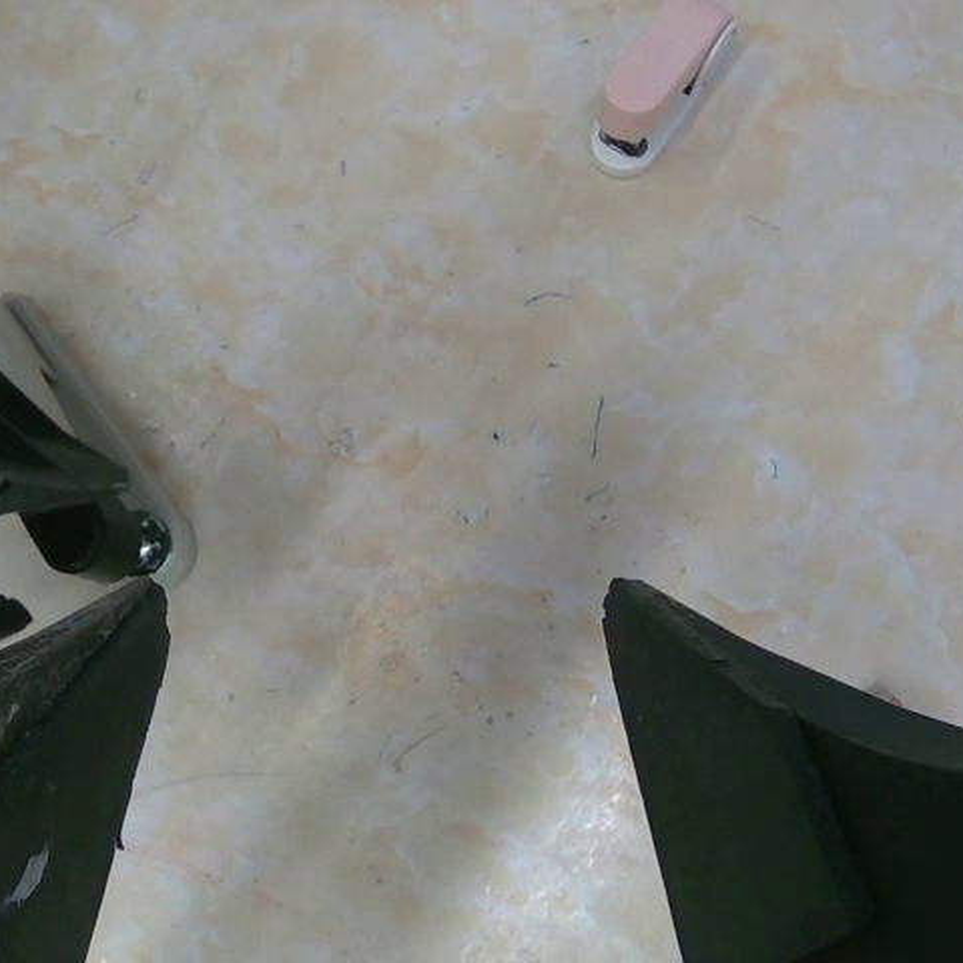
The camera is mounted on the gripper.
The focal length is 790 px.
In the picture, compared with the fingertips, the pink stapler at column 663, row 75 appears higher.
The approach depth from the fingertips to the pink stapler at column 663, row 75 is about 20 centimetres.
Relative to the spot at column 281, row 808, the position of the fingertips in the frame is higher.
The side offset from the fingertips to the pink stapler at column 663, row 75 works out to 9 centimetres right.
